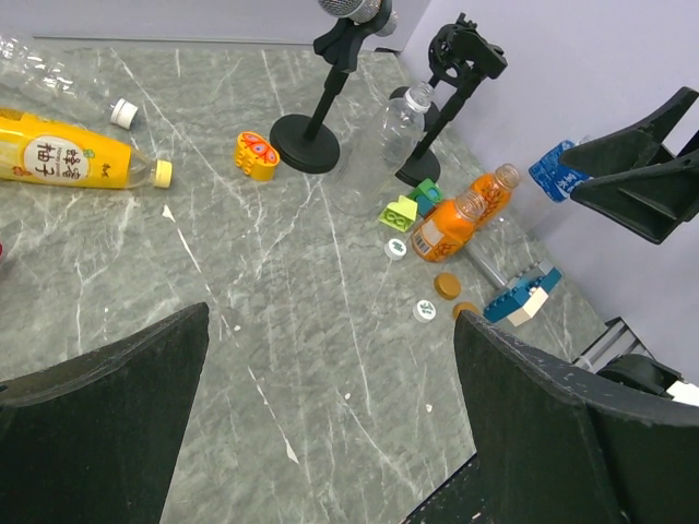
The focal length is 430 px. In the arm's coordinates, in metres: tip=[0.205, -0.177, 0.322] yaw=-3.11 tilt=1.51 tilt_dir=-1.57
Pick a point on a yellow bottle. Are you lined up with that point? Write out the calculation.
Yellow bottle: at (42, 152)
Where the gripper would land if lowered straight down: (195, 466)
Error right in the image ≈ -0.209 m
Error up in the image ≈ 0.255 m
Image right, in the arm's axes = (cos(yaw), sin(yaw)) = (cos(-3.11), sin(-3.11)) = (-1.000, -0.032)
Image up, in the arm's axes = (-sin(yaw), cos(yaw)) = (0.032, -1.000)
Move = error right · image right + error up · image up = -0.209 · (-1.000, -0.032) + 0.255 · (0.032, -1.000) = (0.217, -0.248) m
Goal = tip + move = (0.205, -0.177) + (0.217, -0.248) = (0.422, -0.425) m
Distance to move = √(0.217² + (-0.248)²) = 0.330 m
Lined up (within 0.02 m)? 0.330 ≥ 0.02, so no
